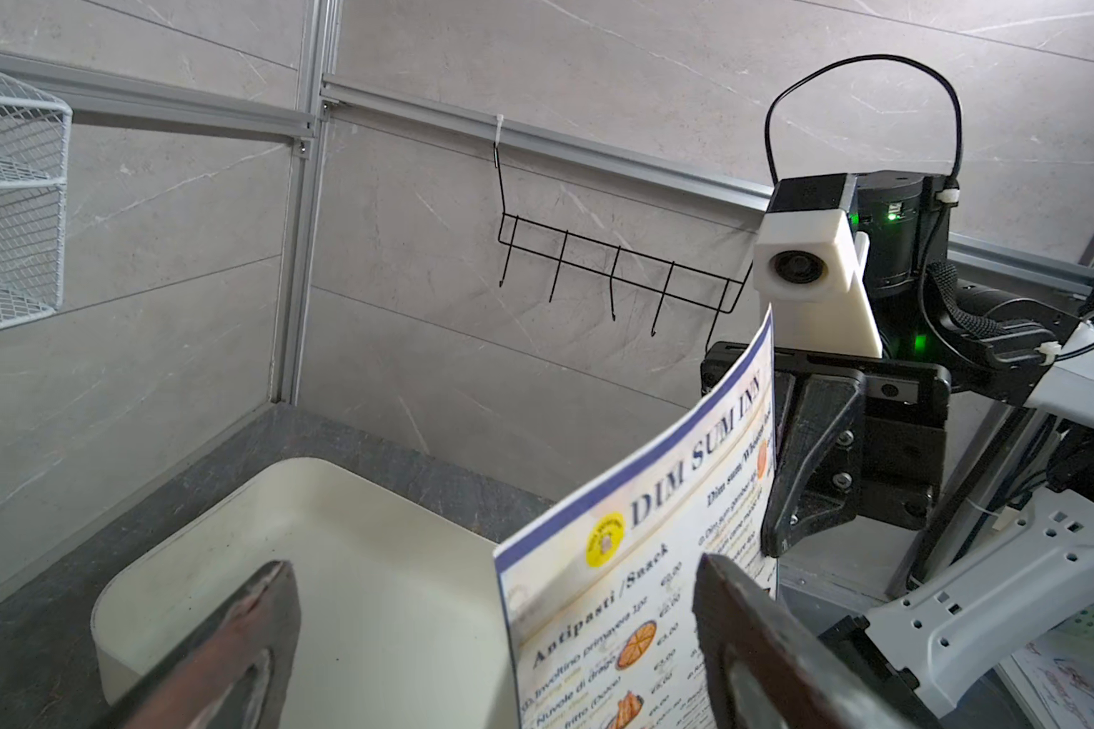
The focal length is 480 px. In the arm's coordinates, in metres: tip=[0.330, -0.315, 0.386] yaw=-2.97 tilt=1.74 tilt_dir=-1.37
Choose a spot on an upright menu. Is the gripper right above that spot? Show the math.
Upright menu: at (596, 622)
Going straight down, the gripper lands at: (495, 590)
Gap right in the picture ≈ 0.031 m
Gap up in the picture ≈ 0.020 m (measured parallel to the ground, though from here the point appears below the landing spot)
Picture right, in the arm's axes = (cos(yaw), sin(yaw)) = (cos(-2.97), sin(-2.97)) = (-0.985, -0.171)
Picture up, in the arm's axes = (-sin(yaw), cos(yaw)) = (0.171, -0.985)
Move = gap right * picture right + gap up * picture up = 0.031 * (-0.985, -0.171) + 0.020 * (0.171, -0.985) = (-0.027, -0.025) m
New position = tip + move = (0.330, -0.315) + (-0.027, -0.025) = (0.303, -0.340) m
Distance to move = sqrt((-0.027)^2 + (-0.025)^2) = 0.037 m
Lined up (within 0.02 m)? 0.037 >= 0.02, so no
